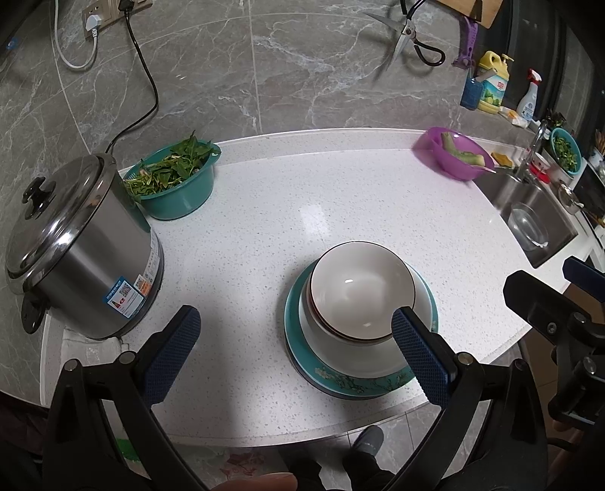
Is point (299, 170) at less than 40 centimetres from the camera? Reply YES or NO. NO
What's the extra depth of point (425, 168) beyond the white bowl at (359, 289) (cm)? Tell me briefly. by 32.7 centimetres
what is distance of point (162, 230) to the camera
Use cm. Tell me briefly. Point (162, 230) sits about 46.9 centimetres away.
